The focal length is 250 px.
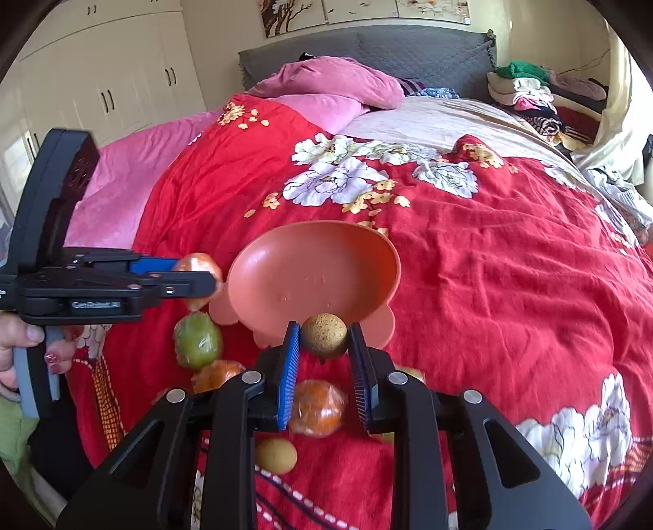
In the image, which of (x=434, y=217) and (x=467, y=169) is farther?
(x=467, y=169)

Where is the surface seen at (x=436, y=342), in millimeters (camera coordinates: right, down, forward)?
(81, 54, 162)

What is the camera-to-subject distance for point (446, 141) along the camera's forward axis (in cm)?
52.5

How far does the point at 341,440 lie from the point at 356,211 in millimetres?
239

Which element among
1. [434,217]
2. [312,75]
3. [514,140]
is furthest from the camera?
[312,75]

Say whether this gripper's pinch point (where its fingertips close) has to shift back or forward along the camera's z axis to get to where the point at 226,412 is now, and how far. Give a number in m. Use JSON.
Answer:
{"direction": "back", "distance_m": 0.073}

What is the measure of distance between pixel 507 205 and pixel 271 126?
0.44m

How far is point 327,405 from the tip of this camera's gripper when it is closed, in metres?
0.04

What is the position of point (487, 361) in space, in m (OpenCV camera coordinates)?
(0.115, 0.065, 0.139)

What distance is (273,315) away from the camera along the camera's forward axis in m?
0.21

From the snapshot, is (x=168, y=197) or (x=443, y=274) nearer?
(x=443, y=274)

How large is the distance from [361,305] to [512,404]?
0.467 feet

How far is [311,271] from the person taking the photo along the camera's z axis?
0.798 feet

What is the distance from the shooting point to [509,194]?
0.29m

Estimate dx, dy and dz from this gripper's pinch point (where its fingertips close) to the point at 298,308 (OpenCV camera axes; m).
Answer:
(-0.024, -0.001, 0.089)

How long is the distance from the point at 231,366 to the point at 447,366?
15.2 centimetres

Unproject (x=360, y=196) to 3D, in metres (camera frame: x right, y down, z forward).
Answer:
(0.047, -0.092, 0.308)

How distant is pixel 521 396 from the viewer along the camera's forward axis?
0.11m

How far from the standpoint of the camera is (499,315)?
167 mm

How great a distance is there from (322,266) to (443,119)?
83.8 cm

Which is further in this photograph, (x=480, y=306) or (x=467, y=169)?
(x=467, y=169)

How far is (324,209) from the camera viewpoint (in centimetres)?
31.2

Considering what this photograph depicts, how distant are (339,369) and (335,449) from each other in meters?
0.06

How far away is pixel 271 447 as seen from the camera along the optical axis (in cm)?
12.3

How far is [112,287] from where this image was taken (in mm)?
92

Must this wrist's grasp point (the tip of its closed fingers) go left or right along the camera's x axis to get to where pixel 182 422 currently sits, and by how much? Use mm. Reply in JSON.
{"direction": "left", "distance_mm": 39}

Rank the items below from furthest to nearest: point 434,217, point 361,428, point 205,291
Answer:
point 434,217 → point 205,291 → point 361,428
